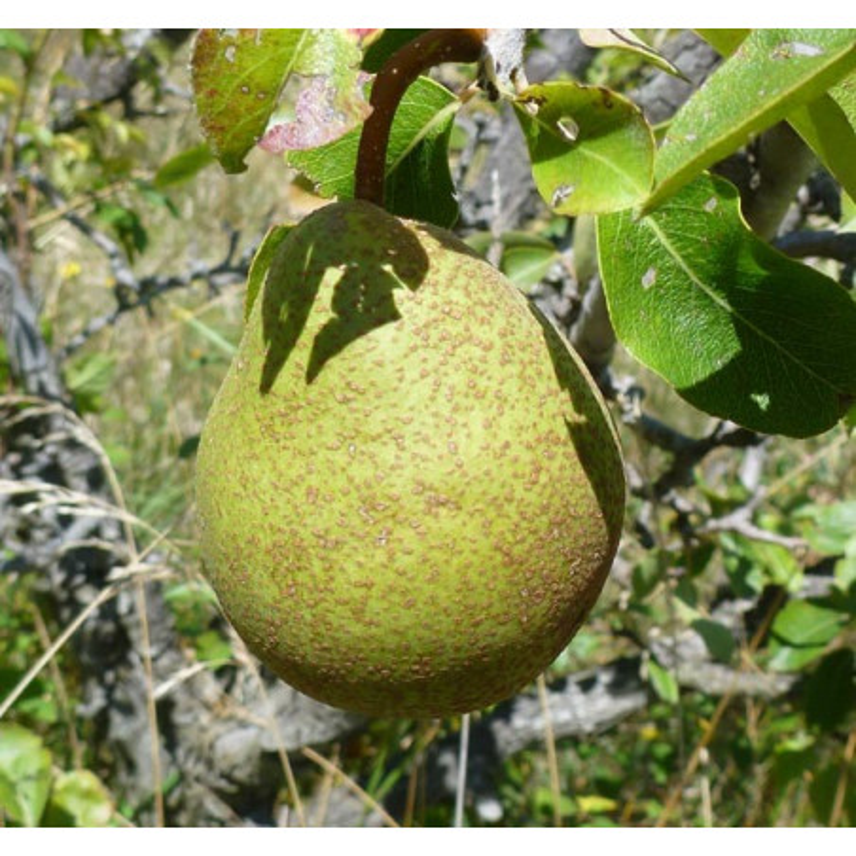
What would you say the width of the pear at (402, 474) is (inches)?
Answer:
roughly 3.0 inches
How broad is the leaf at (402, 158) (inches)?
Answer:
roughly 1.1 inches
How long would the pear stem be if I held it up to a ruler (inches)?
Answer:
roughly 1.3 inches
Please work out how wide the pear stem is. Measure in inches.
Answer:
roughly 0.2 inches
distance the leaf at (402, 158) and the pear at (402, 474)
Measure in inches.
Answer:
roughly 3.1 inches
